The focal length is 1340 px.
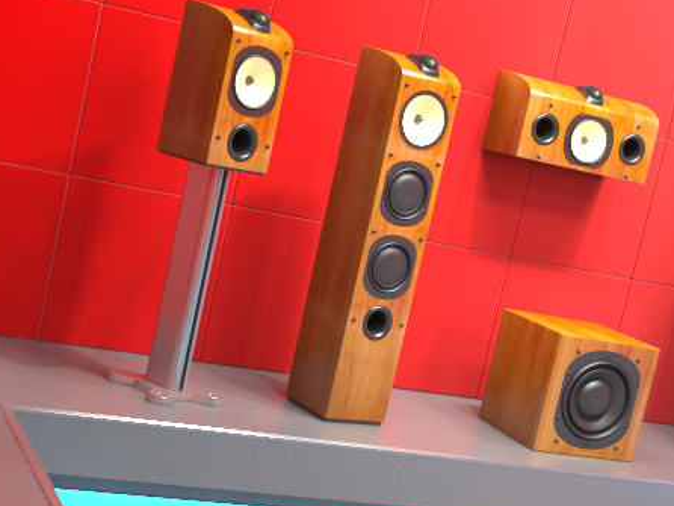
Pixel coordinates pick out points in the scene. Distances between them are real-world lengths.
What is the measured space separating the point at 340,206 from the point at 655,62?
1427 mm

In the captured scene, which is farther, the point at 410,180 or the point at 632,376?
the point at 632,376

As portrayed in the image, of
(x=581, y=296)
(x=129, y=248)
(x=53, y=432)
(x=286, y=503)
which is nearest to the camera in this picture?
(x=53, y=432)

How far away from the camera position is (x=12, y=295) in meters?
3.91

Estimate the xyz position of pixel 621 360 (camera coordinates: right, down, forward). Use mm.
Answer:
(853, 322, 3999)

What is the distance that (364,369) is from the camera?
3755mm

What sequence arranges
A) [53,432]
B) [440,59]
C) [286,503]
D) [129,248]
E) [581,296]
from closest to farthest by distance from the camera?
1. [53,432]
2. [286,503]
3. [129,248]
4. [440,59]
5. [581,296]

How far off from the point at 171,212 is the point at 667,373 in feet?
6.41

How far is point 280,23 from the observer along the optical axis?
4.06m

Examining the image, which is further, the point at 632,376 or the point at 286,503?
the point at 632,376

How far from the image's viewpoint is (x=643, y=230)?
185 inches

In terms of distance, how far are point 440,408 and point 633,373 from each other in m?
0.63

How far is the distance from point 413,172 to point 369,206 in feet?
0.52

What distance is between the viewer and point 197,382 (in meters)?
3.86

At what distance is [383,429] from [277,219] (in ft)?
2.57

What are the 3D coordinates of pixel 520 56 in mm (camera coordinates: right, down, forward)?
(598, -638, 4383)

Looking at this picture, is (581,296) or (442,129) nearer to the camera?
(442,129)

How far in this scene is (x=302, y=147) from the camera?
4158 mm

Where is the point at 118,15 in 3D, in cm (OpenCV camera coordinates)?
(-63, -68, 388)

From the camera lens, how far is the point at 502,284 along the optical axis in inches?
178

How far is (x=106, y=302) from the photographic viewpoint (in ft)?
13.2

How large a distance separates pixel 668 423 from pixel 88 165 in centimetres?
233

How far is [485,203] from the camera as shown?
14.5ft
